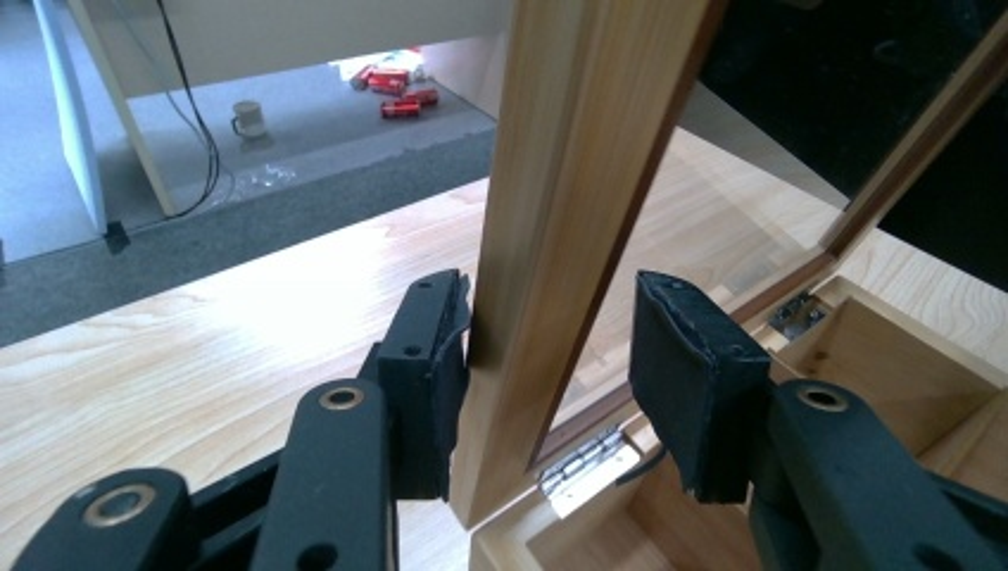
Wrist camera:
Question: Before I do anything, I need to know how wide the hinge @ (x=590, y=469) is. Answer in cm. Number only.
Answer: 1.5

